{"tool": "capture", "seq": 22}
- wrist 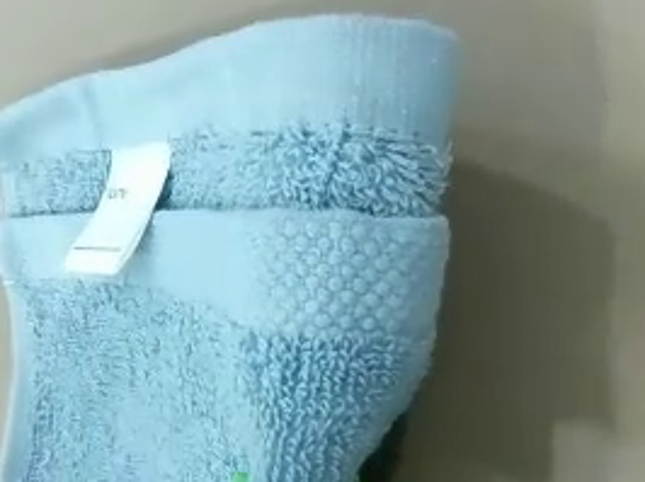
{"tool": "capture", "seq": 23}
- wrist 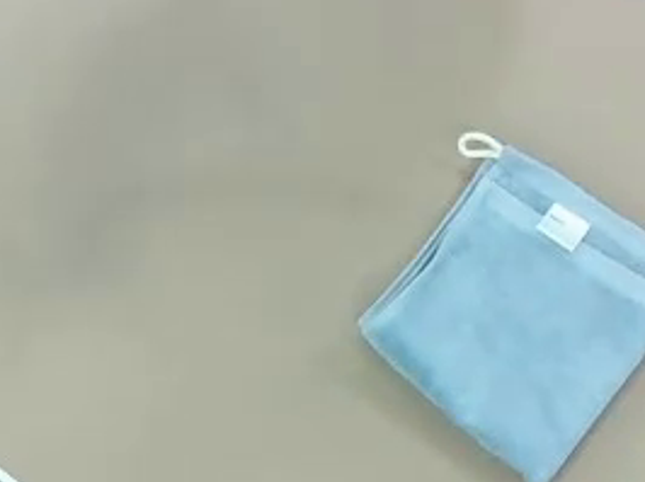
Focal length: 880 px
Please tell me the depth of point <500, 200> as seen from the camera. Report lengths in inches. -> 24.4
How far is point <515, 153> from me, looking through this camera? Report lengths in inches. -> 24.9
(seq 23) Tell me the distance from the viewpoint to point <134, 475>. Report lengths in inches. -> 24.0
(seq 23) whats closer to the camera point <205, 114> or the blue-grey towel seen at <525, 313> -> blue-grey towel seen at <525, 313>
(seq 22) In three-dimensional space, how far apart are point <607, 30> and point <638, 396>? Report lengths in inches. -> 2.8
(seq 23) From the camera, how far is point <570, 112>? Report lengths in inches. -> 25.7
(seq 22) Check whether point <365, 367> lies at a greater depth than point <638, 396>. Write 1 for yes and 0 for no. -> 0
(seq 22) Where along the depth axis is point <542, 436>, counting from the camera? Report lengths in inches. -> 6.8
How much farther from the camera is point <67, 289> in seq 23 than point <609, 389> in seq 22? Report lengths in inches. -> 19.5
